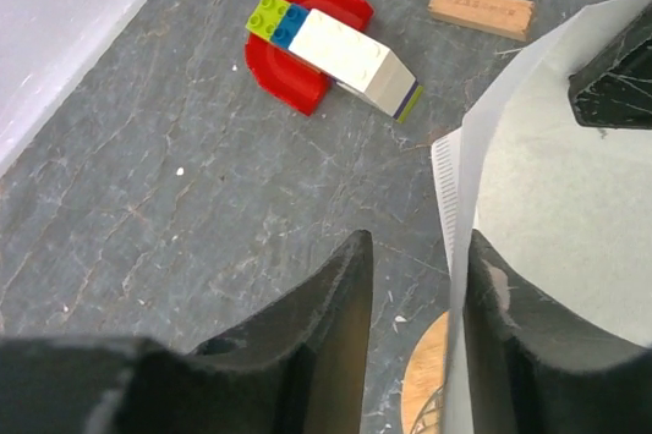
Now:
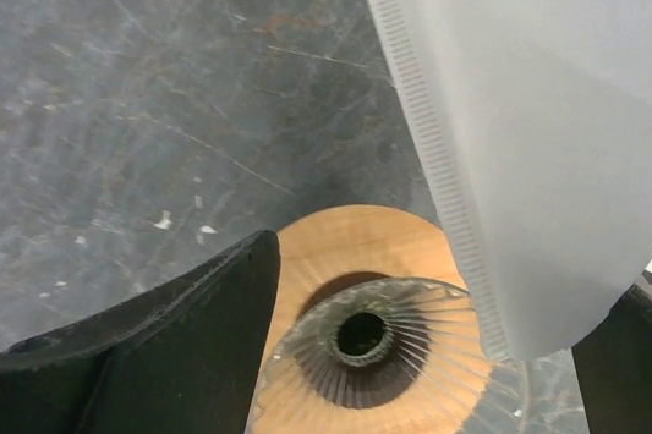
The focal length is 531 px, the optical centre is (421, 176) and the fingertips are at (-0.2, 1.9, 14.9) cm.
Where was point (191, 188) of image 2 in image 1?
[384, 286]
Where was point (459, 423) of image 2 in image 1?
out of view
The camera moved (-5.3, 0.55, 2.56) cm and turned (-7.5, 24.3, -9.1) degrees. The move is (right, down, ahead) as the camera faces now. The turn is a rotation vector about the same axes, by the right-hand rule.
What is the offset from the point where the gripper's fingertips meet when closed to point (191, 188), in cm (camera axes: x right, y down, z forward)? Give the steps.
In image 1: (384, 286)
Lens distortion: small
Without the rotation = (384, 286) rotated by (7.5, -24.3, 9.1) degrees = (125, 197)
Disparity in x = 125 - 191 = -66 px
Pixels from centre = 125 - 421 = -296 px
Depth = (focal length * move right - pixels from centre * move ahead) / disparity = (531 * (-5.3) - (-296) * 2.56) / (-66) = (-2814.3 - (-757.76)) / (-66) = -2056.54 / (-66) = 31.2 cm
Right of the camera = (x - centre x) * depth / focal length = (191 - 421) * 31.2 / 531 = -13.5 cm
Down from the camera = (y - centre y) * depth / focal length = (188 - 176) * 31.2 / 531 = 0.7 cm
Offset = (right, down, depth) - fingertips = (-13.5, 0.7, 31.2) - (-0.2, 1.9, 14.9) = (-13.3, -1.2, 16.3) cm
Between the fingers? no
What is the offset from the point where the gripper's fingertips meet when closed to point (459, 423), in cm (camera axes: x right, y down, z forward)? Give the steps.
In image 1: out of view, so can't triangulate
Depth by eye: about 23.7 cm
Right of the camera = (x - centre x) * depth / focal length = (459 - 421) * 23.7 / 531 = 1.7 cm
Down from the camera = (y - centre y) * depth / focal length = (423 - 176) * 23.7 / 531 = 11.0 cm
Offset = (right, down, depth) - fingertips = (1.7, 11.0, 23.7) - (-0.2, 1.9, 14.9) = (1.9, 9.1, 8.8) cm
Between the fingers? no
